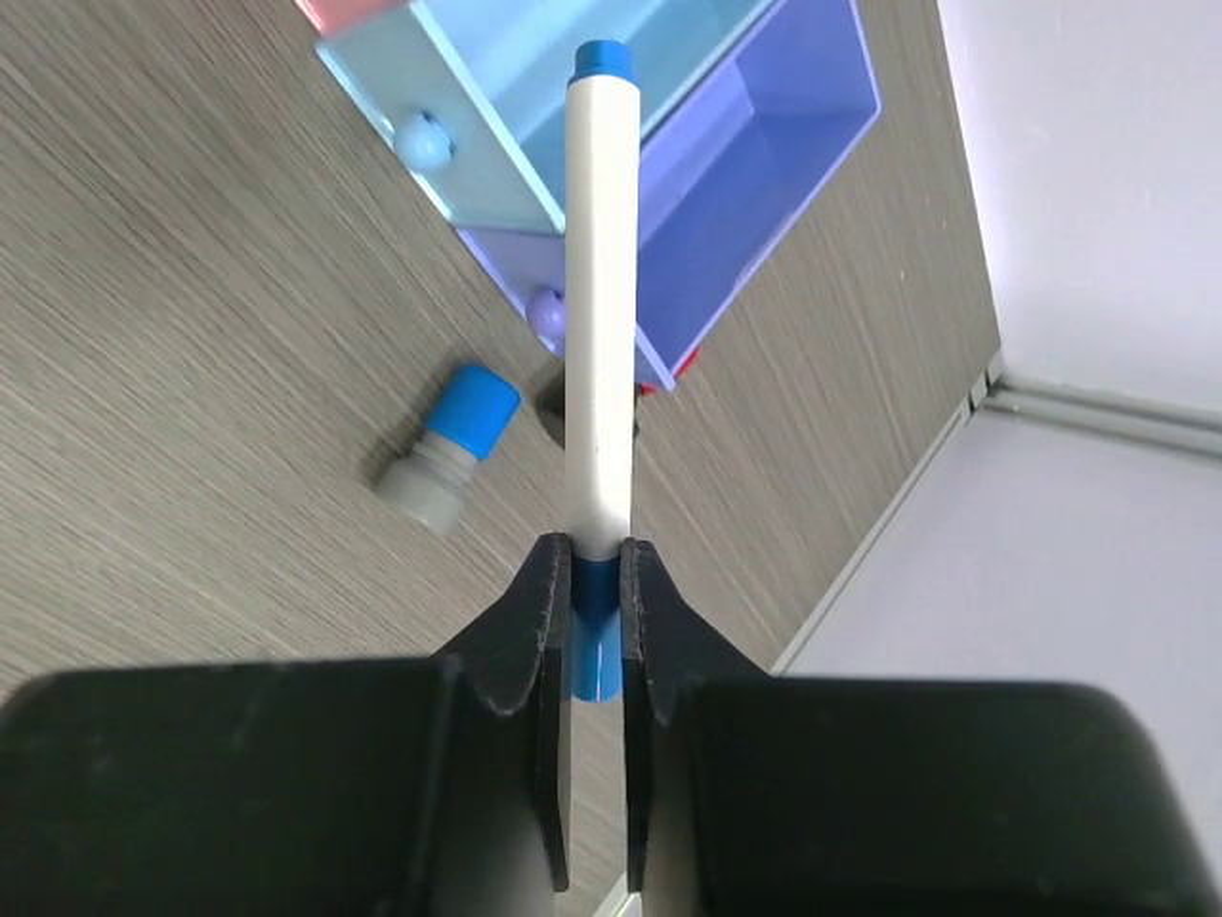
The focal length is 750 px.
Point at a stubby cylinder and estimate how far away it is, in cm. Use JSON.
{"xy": [426, 482], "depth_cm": 28.2}
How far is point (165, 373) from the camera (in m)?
0.241
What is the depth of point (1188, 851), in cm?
2.9
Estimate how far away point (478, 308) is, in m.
0.306
